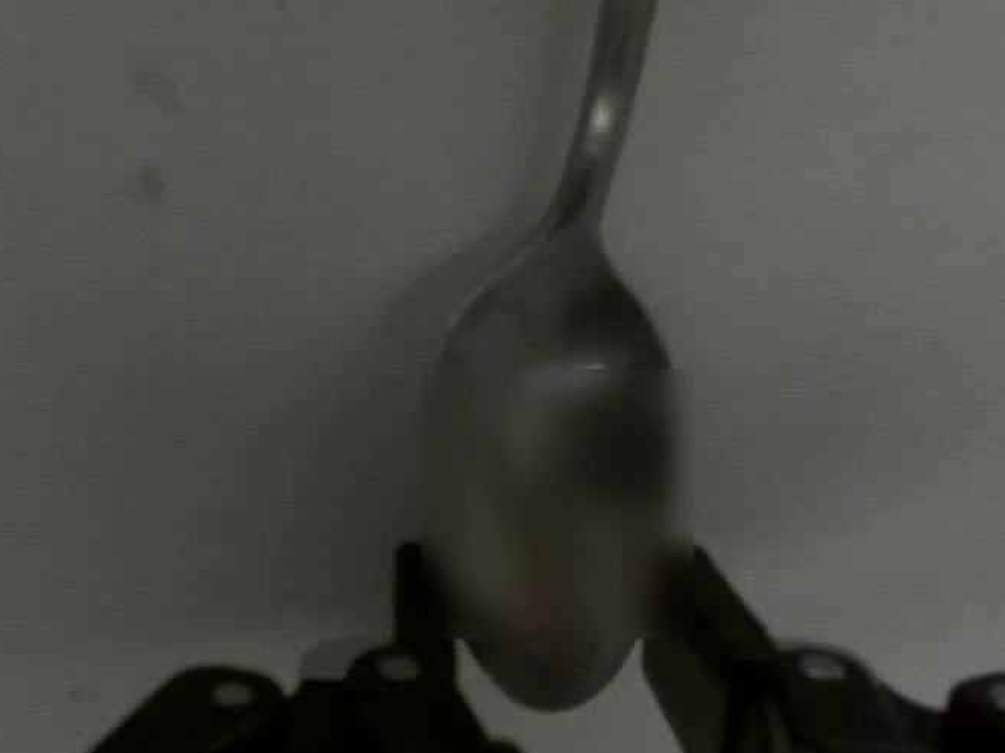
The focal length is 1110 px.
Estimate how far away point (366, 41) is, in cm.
14.4
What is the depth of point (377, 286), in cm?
15.7
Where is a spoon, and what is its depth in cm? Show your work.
Pixel: (565, 305)
Opposite edges: (447, 334), (657, 329)
Apparent size = √((657 − 447)² + (334 − 329)²) = 210 px
Real size ≈ 2.9 cm
Depth = focal length × real size / apparent size = 1110 × 2.9 / 210 = 15.3 cm
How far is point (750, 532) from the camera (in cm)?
18.4
